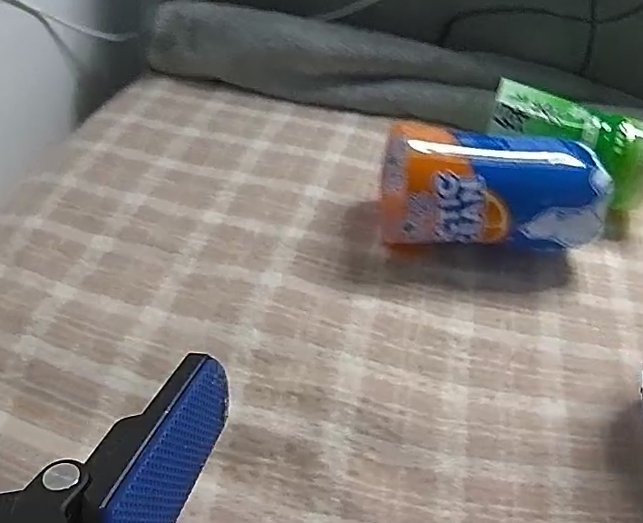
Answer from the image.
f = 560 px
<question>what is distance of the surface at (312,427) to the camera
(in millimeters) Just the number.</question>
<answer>222</answer>
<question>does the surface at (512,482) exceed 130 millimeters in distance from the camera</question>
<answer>yes</answer>
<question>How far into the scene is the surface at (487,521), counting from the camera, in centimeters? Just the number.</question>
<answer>19.7</answer>
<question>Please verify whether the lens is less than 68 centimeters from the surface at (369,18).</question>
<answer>yes</answer>
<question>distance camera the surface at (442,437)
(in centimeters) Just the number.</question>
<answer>22.4</answer>
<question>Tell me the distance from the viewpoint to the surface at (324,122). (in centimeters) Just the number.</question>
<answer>38.7</answer>
